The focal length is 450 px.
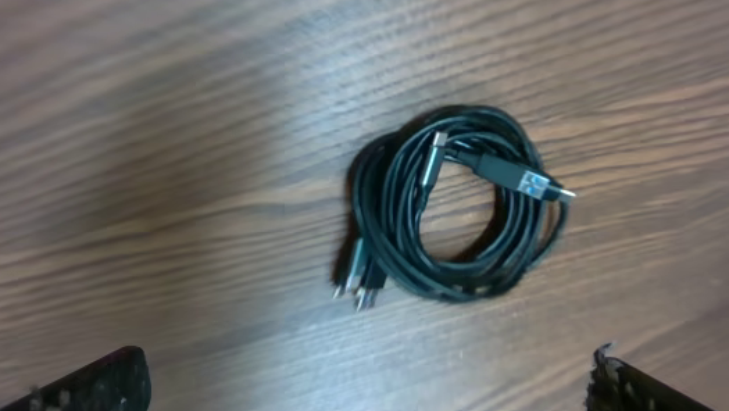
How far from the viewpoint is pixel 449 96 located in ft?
0.818

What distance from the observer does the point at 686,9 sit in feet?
0.874

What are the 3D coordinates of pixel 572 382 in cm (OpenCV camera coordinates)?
(14.6, 12.4, 30.8)

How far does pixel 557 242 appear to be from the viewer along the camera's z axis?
28.0cm

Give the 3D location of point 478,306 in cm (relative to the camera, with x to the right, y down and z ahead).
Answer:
(7.1, 6.3, 28.0)

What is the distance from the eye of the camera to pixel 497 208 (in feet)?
0.882

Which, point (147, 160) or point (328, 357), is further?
point (328, 357)

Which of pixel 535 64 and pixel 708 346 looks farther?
pixel 708 346

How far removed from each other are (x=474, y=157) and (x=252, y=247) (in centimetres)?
13.0

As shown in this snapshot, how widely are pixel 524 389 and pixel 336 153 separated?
0.205 meters

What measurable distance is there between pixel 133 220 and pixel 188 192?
3.0 centimetres

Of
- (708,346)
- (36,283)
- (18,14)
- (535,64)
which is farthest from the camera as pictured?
(708,346)

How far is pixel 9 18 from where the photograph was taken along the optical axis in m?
0.204

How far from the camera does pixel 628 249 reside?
294 millimetres

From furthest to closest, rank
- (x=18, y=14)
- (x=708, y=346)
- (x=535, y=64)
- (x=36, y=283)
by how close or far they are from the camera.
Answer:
(x=708, y=346) → (x=535, y=64) → (x=36, y=283) → (x=18, y=14)

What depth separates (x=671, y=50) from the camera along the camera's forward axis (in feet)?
0.885

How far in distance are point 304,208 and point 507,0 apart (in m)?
0.158

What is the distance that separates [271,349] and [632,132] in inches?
10.05

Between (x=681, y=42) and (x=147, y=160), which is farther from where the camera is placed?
(x=681, y=42)

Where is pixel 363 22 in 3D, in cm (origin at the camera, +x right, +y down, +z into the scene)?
(-0.1, -9.3, 23.3)

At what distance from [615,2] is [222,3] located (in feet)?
0.711

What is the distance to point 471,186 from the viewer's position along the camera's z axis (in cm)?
26.3

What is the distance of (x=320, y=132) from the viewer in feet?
0.787
